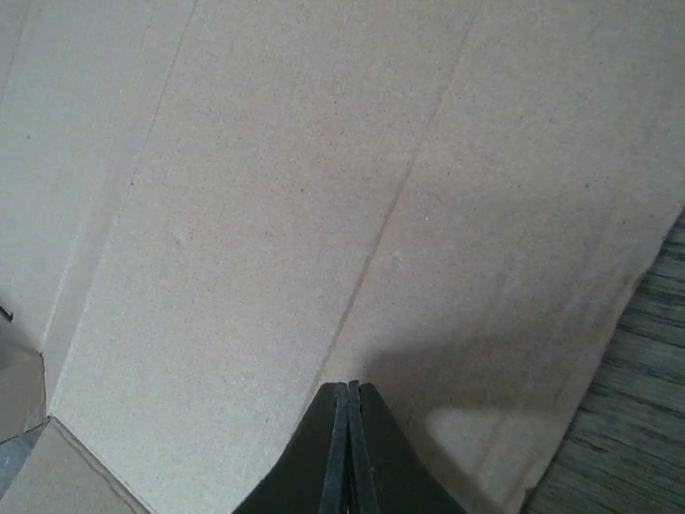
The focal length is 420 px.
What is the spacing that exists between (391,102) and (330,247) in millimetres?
39

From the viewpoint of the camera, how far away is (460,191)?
9.1 cm

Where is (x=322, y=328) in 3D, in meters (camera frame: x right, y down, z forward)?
(-0.004, 0.018, 0.106)

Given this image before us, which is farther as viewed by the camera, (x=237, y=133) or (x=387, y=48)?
(x=237, y=133)

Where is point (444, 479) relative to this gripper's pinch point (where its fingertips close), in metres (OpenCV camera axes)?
(0.020, 0.012, -0.008)

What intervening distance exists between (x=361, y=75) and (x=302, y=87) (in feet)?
0.061

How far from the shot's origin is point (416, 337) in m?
0.093

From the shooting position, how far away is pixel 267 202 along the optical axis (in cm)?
11.9

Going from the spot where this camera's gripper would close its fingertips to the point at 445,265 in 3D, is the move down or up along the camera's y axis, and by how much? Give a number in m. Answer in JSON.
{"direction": "up", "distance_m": 0.033}

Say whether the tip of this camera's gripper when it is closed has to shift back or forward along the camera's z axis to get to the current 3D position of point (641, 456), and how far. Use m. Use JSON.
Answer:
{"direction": "back", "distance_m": 0.024}

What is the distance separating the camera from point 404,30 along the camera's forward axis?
10.1cm

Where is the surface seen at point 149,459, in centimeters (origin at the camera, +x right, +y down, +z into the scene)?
(-6.3, 6.7, 13.6)

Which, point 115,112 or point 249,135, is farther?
point 115,112

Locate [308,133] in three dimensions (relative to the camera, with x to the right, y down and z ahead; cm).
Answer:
(-0.9, -3.4, 11.4)

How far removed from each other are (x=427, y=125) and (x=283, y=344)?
66mm

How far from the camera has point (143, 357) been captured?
0.466 feet

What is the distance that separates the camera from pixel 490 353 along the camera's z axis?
8.4 cm

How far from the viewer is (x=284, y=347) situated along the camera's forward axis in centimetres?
11.2

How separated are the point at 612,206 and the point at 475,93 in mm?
36

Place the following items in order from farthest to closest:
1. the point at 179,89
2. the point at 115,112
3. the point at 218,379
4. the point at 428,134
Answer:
the point at 115,112, the point at 179,89, the point at 218,379, the point at 428,134

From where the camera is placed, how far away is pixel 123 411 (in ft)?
0.476

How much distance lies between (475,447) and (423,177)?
0.192ft

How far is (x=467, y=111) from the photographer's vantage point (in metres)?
0.091

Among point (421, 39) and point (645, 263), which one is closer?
point (645, 263)

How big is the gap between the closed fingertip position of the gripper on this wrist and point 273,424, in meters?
0.028

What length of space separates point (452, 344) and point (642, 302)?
0.115ft

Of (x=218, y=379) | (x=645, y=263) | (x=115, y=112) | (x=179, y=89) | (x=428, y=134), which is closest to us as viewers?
(x=645, y=263)
